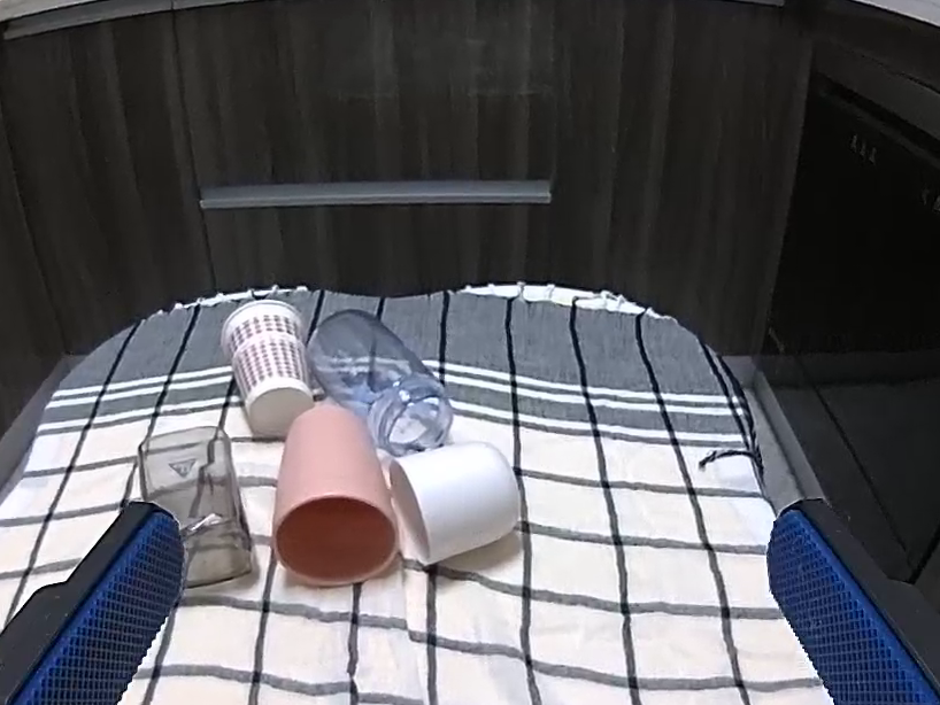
For my lab report, what is the width of the white cup at 461,497? Tell me briefly. Roughly 7 cm.
What's the depth to the white cup at 461,497? Tell me briefly. Close to 40 cm.
Determine the distance from the white cup at 461,497 to the pink cup at 333,508. Tell me briefly. roughly 8 cm
